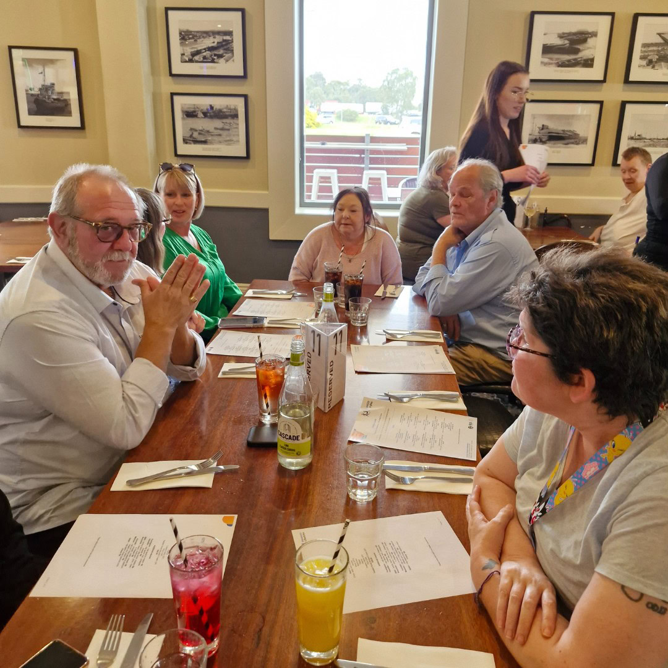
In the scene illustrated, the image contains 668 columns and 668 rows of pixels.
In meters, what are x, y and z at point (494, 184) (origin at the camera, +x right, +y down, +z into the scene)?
(0.68, -0.64, 2.34)

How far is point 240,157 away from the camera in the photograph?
14.3ft

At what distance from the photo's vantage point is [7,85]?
427 cm

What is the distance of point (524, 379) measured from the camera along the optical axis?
96 cm

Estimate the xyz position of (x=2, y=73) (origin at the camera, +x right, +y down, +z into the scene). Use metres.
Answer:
(-2.56, -2.01, 4.24)

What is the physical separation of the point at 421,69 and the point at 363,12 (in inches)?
24.5

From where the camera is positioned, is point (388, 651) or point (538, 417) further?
point (538, 417)

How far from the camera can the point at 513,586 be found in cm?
84

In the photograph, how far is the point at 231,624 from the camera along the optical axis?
2.63 ft

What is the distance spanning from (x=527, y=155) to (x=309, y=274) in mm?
1759

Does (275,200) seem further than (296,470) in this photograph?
Yes

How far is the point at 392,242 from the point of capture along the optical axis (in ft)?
9.93

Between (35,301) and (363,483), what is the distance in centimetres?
85

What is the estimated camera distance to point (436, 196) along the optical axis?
3516mm

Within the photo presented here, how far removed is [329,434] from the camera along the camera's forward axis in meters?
1.34

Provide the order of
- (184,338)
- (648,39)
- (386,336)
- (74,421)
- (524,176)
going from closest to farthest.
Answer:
(74,421) < (184,338) < (386,336) < (524,176) < (648,39)

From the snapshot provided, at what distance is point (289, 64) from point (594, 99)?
2.31 metres

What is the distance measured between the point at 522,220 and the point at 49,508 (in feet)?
12.7

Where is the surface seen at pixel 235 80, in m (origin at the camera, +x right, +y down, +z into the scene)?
(-0.75, -1.93, 4.18)

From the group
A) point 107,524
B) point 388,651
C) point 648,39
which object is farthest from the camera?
point 648,39

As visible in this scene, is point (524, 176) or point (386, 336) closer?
point (386, 336)

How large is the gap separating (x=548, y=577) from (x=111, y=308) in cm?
123

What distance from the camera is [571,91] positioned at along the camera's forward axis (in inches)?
163
